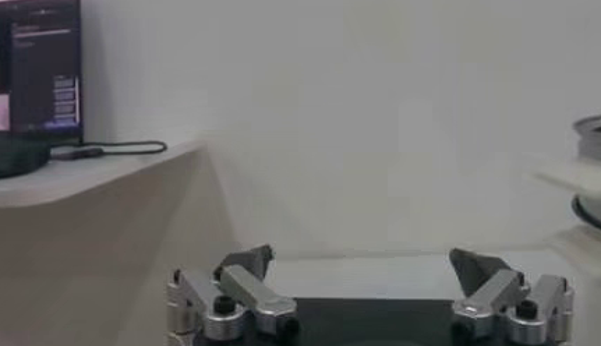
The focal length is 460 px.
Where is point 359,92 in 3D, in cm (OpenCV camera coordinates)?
(8.9, -12.1, 68.4)

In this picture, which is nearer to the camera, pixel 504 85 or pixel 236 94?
pixel 504 85

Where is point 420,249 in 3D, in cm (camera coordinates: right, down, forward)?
(18.6, 11.7, 70.1)

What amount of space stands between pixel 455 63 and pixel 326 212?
0.299 m

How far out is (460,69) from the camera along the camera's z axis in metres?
0.648

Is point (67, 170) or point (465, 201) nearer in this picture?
point (67, 170)

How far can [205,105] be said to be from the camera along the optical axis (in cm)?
73.8

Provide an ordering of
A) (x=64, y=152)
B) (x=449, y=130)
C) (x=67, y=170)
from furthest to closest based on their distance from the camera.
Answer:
(x=449, y=130) → (x=64, y=152) → (x=67, y=170)

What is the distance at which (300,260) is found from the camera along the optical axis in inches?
28.97

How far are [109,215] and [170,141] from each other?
0.168 metres

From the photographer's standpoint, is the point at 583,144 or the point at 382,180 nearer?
the point at 583,144

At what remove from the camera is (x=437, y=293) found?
1.881ft

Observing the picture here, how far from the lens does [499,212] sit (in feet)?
2.193

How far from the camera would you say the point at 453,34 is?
0.642 metres

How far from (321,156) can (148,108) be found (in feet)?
0.957

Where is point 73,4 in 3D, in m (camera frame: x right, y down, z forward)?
(-0.351, -0.261, 0.727)

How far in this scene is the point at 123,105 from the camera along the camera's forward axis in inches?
30.22

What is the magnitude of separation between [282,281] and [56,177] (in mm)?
327

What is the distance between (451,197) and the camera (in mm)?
680

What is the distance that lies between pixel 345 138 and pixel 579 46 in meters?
0.365

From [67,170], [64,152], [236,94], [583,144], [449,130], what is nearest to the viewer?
[583,144]

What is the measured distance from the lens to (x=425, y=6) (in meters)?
0.644

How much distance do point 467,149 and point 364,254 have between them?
226mm
